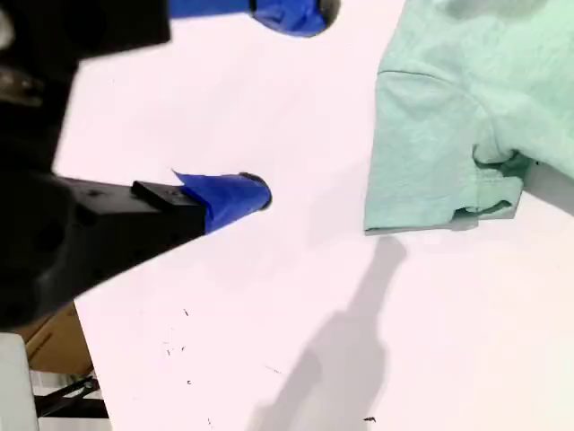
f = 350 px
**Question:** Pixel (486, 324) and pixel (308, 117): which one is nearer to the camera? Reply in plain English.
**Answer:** Pixel (486, 324) is closer to the camera.

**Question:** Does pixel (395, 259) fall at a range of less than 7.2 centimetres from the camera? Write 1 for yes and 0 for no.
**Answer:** 0

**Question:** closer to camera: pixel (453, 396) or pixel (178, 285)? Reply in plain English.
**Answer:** Going with pixel (453, 396).

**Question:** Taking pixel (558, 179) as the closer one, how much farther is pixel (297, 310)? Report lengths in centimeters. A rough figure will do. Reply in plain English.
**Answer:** 6 centimetres farther.

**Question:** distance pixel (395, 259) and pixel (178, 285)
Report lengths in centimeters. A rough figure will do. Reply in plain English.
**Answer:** About 16 centimetres, straight-line.

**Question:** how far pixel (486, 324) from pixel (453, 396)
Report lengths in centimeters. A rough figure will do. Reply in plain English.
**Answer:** approx 3 centimetres

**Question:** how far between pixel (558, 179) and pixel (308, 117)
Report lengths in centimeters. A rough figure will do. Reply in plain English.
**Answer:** I'd say 13 centimetres.

